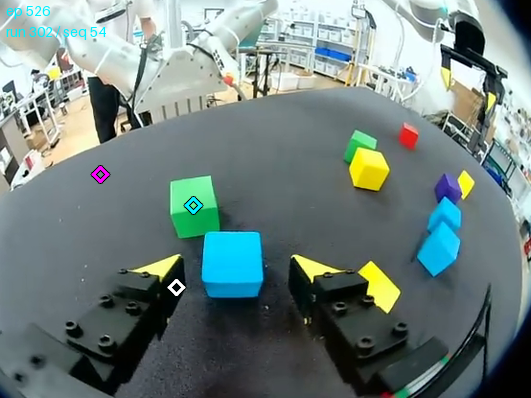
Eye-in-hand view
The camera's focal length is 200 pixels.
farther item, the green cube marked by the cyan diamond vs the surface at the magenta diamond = surface at the magenta diamond
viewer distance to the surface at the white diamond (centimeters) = 9
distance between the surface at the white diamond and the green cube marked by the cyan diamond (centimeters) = 5
